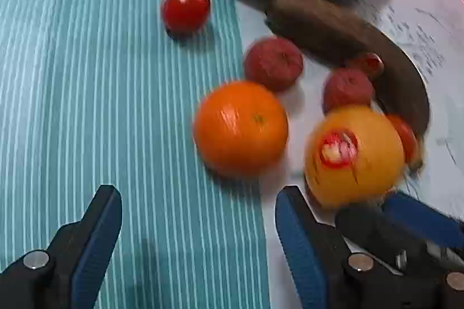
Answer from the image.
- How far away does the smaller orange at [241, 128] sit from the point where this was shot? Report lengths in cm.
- roughly 14.7cm
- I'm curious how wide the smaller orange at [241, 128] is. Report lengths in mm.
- roughly 44mm
